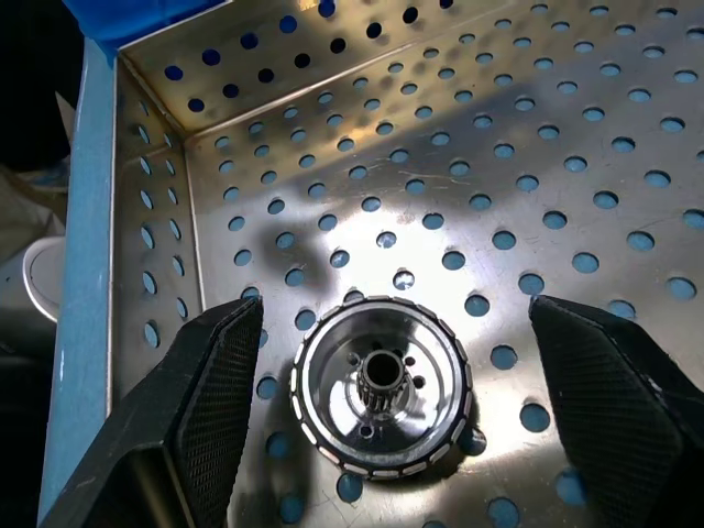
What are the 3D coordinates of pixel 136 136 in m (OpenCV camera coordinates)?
(-0.071, -0.043, 0.146)

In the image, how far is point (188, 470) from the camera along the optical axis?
6.1 cm

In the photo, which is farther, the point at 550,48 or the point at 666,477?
the point at 550,48

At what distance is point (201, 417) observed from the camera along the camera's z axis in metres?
0.066

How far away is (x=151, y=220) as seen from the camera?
0.433 feet

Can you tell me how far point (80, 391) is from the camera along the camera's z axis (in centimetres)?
11.2

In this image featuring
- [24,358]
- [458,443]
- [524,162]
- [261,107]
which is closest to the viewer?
[458,443]

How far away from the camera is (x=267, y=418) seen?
11.1cm

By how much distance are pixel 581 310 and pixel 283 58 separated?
14.2cm

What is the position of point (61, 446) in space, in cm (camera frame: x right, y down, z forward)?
(-7.1, 4.5, 10.6)

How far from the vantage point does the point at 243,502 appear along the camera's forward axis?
0.102 metres

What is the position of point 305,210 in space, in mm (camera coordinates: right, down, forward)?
(-14, -18, 146)

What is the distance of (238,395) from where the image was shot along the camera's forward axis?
0.287 ft

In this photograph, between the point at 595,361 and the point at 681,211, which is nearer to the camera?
the point at 595,361

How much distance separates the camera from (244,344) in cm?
9.3

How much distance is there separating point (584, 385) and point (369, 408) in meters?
0.042

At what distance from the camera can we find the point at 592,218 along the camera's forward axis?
4.79 inches

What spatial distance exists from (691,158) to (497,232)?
5.9 cm

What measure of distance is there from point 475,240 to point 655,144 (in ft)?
0.204

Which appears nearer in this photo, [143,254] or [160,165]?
[143,254]

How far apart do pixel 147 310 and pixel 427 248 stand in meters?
0.079

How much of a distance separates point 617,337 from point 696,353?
0.144 feet

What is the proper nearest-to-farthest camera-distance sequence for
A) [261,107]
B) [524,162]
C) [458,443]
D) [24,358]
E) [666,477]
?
[666,477], [458,443], [524,162], [261,107], [24,358]
